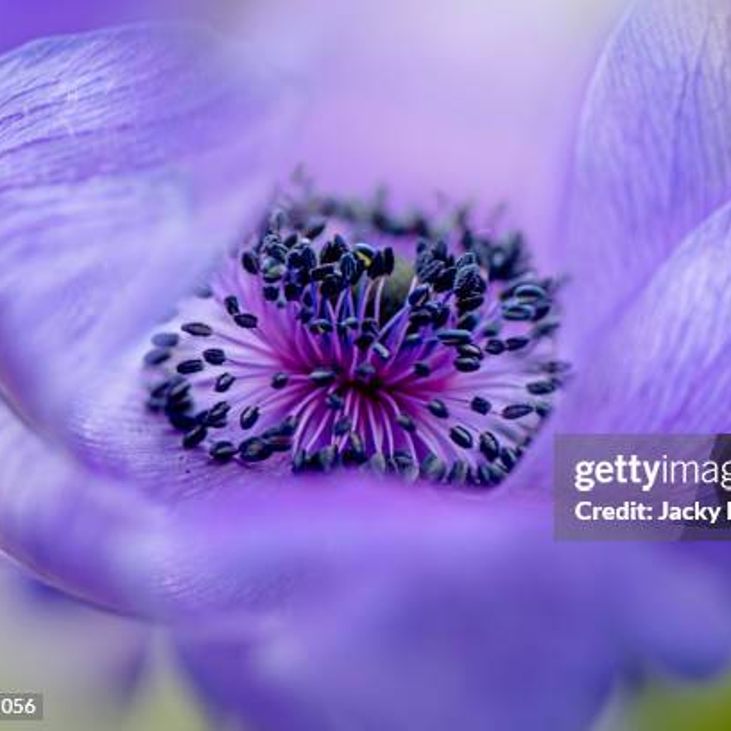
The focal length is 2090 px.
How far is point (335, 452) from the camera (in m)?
0.123
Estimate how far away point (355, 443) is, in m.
0.124
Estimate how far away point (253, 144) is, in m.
0.124
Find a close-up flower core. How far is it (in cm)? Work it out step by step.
Position in the image: (362, 346)
Endpoints: (144, 357), (552, 339)
Size in the image = √((552 - 144)² + (357 - 339)²) = 408 px
Real size ≈ 2.5 cm
Distance = focal length × real size / size in the image = 2090 × 2.5 / 408 = 12.8 cm
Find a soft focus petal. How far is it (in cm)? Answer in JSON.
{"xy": [95, 197], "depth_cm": 11.7}
